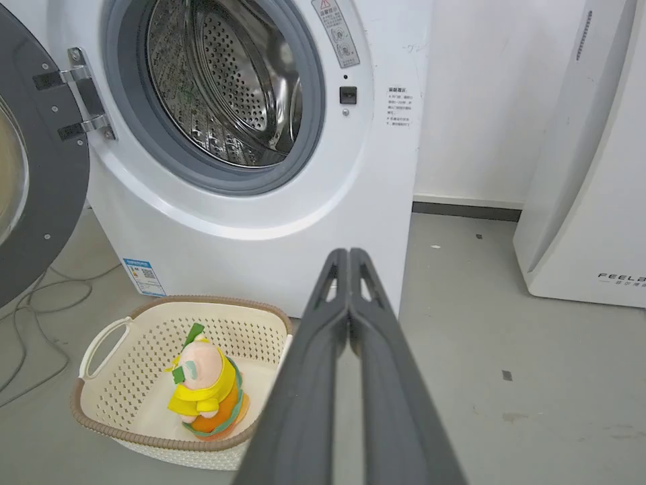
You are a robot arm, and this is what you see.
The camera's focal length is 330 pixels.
[request] The spot at pixel (268, 195) — depth?
[reply] Roughly 56.0cm.
[request] When you look at this photo, can you tell me which of the two, the spot at pixel (452, 310) or the spot at pixel (174, 303), is positioned farther away from the camera that took it?
[reply] The more distant is the spot at pixel (452, 310).
[request] depth from camera for the spot at pixel (264, 124)
[reply] About 87.6cm from the camera.
